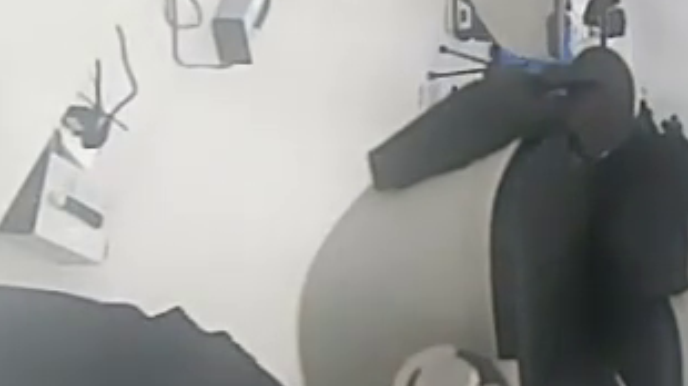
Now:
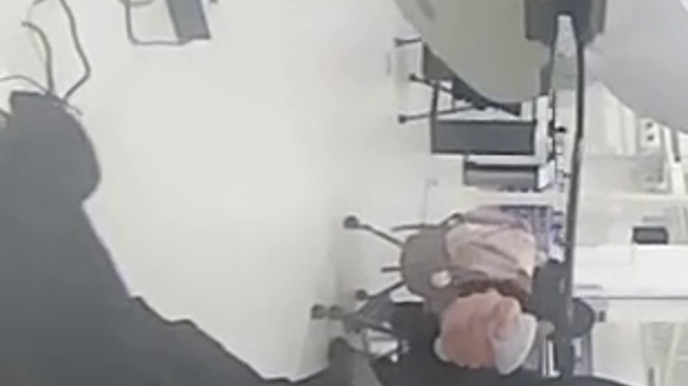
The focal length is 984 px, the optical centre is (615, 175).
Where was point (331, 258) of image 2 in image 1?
hidden
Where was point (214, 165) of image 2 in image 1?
[246, 185]
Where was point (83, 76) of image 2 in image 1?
[129, 94]
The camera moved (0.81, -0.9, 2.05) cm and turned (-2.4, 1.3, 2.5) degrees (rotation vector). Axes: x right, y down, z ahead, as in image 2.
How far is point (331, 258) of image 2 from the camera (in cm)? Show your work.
Match in image 1: hidden, so can't triangulate
Depth: about 386.6 cm
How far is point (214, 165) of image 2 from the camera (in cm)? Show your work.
Match in image 1: (246, 185)
Lens distortion: small
Corrected for the turn = (246, 185) rotated by (2.4, -1.3, -2.5) degrees = (220, 160)
Parallax in x = 220 - 214 = 6 px, too small to triangulate
Depth: about 259.7 cm
